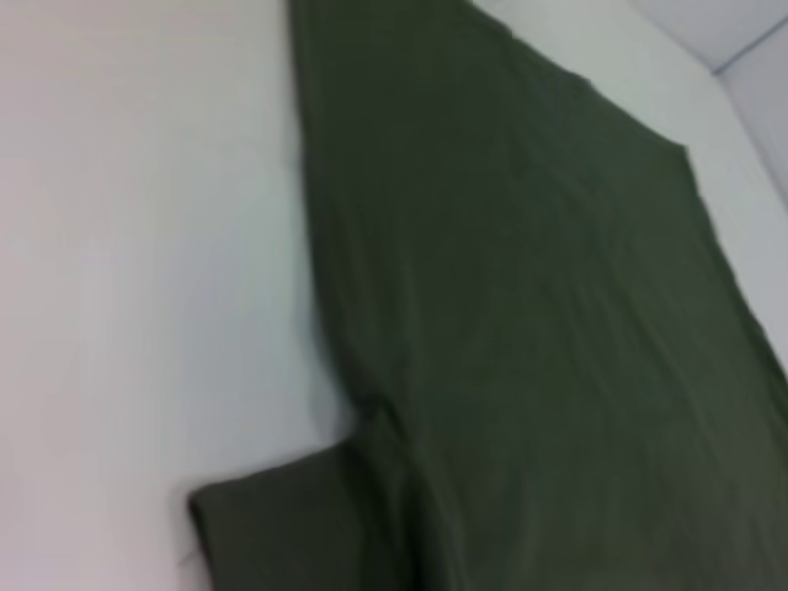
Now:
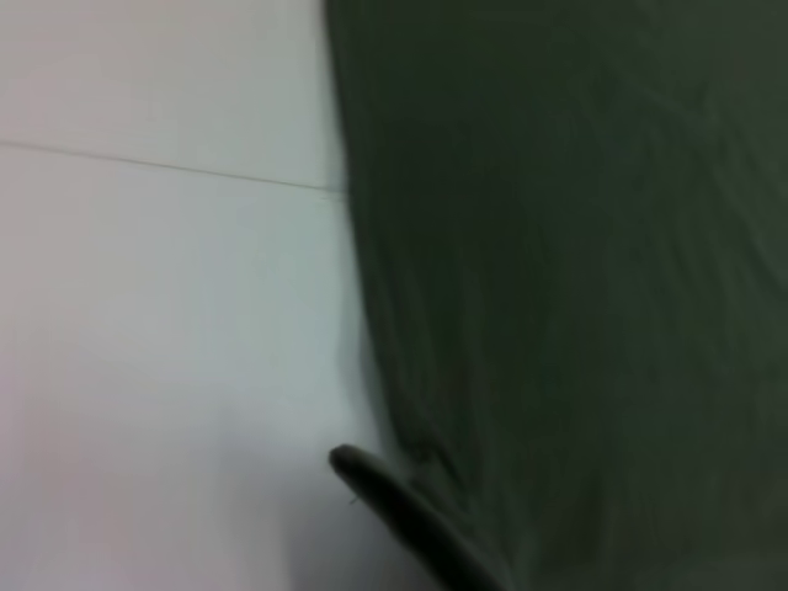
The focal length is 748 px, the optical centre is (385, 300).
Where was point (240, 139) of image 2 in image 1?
[208, 97]
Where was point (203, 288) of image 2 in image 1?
[159, 214]
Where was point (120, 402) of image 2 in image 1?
[61, 295]
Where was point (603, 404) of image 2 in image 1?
[518, 416]
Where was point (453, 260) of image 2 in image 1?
[394, 257]
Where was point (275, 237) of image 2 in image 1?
[233, 189]
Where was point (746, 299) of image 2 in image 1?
[632, 360]
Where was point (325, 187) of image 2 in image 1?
[283, 162]
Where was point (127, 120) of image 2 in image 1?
[101, 45]
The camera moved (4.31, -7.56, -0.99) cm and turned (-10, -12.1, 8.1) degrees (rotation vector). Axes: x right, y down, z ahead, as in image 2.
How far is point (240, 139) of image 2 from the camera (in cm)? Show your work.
Same point in image 1: (208, 97)
Lens distortion: small
Corrected for the turn = (208, 97) rotated by (10, 12.1, -8.1) degrees = (326, -25)
Parallax in y = -25 - 139 = -164 px
Pixels from centre = -25 - 300 = -325 px
Depth = (focal length * move down - pixels from centre * move ahead) / parallax = (748 * (-7.56) - (-325) * (-0.99)) / (-164) = (-5654.88 - 321.75) / (-164) = -5976.63 / (-164) = 36.4 cm
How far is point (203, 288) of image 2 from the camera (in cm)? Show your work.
Same point in image 1: (159, 214)
Lens distortion: small
Corrected for the turn = (159, 214) rotated by (10, 12.1, -8.1) degrees = (300, 106)
Parallax in y = 106 - 288 = -182 px
Pixels from centre = 106 - 300 = -194 px
Depth = (focal length * move down - pixels from centre * move ahead) / parallax = (748 * (-7.56) - (-194) * (-0.99)) / (-182) = (-5654.88 - 192.06) / (-182) = -5846.94 / (-182) = 32.1 cm
